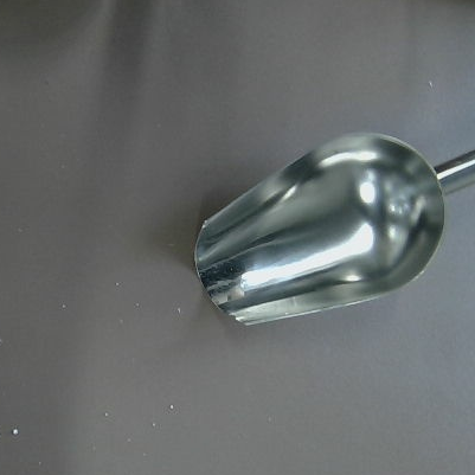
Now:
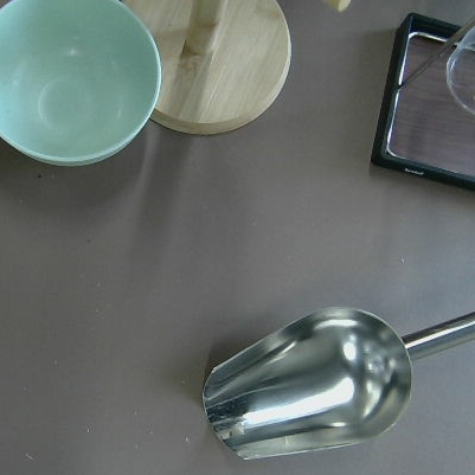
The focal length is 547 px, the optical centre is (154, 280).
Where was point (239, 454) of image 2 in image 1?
[240, 319]
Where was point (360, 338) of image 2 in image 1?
[380, 174]
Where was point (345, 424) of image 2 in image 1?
[363, 278]
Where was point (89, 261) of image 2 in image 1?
[49, 107]
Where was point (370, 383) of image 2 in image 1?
[393, 227]
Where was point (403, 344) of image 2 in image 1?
[435, 174]
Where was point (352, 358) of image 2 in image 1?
[370, 200]
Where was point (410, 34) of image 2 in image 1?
out of view
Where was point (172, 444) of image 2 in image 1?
[162, 316]
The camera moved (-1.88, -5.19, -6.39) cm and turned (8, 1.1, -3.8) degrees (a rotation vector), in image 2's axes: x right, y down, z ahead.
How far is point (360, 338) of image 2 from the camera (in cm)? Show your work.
Match in image 1: (380, 174)
Lens distortion: small
Corrected for the turn = (380, 174) rotated by (-8, -1.1, 3.8) degrees = (368, 267)
Parallax in y = 267 - 338 = -71 px
Pixels from centre = 267 - 280 = -13 px
Depth = (focal length · move down - pixels from centre · move ahead) / parallax = (547 · (-5.19) - (-13) · (-6.39)) / (-71) = (-2838.93 - 83.07) / (-71) = -2922 / (-71) = 41.2 cm
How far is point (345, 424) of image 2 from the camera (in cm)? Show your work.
Match in image 1: (363, 278)
Lens distortion: small
Corrected for the turn = (363, 278) rotated by (-8, -1.1, 3.8) degrees = (350, 368)
Parallax in y = 368 - 424 = -56 px
Pixels from centre = 368 - 280 = 88 px
Depth = (focal length · move down - pixels from centre · move ahead) / parallax = (547 · (-5.19) - 88 · (-6.39)) / (-56) = (-2838.93 - (-562.32)) / (-56) = -2276.61 / (-56) = 40.7 cm
